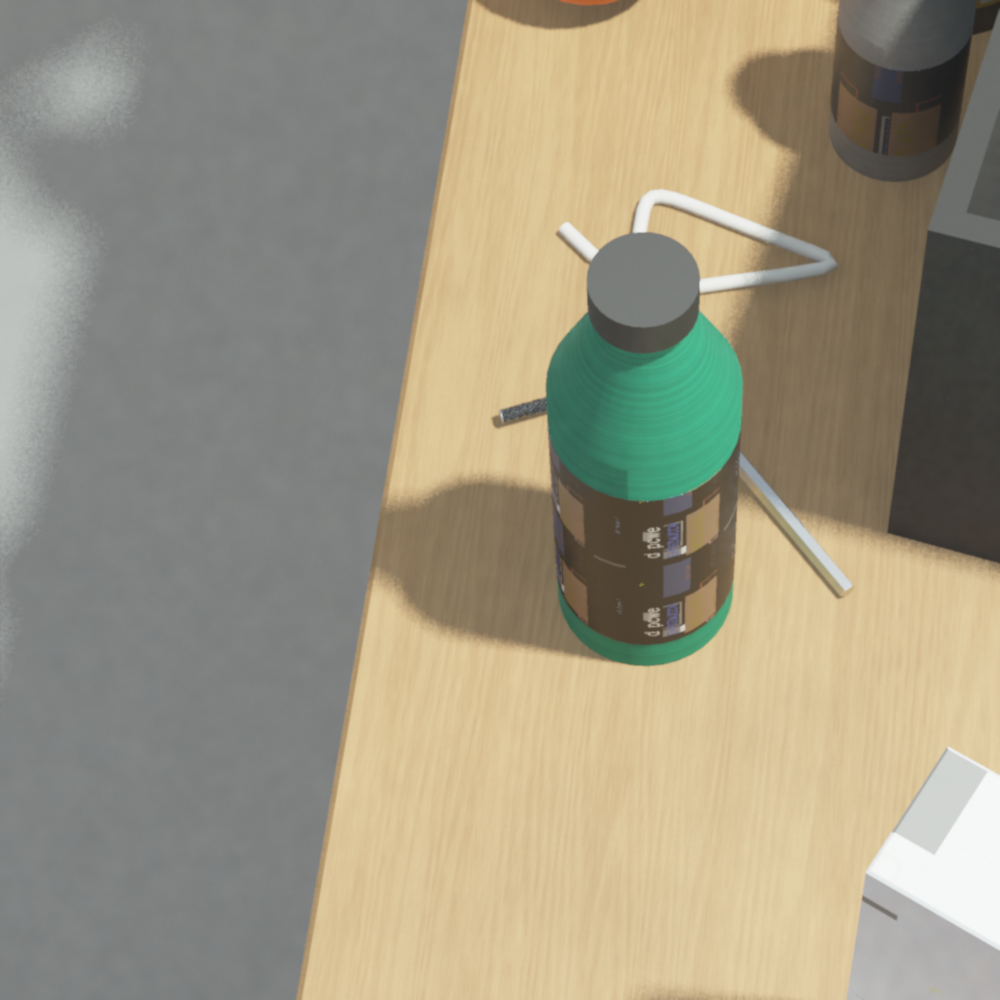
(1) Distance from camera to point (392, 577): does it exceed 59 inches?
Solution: No
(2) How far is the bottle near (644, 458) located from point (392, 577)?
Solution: Roughly 6.0 inches in a straight line.
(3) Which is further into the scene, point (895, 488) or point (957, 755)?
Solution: Point (895, 488), I'd say.
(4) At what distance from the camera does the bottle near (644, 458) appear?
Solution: I'd say 33.9 inches.
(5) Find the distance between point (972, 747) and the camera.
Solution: I'd say 37.5 inches.
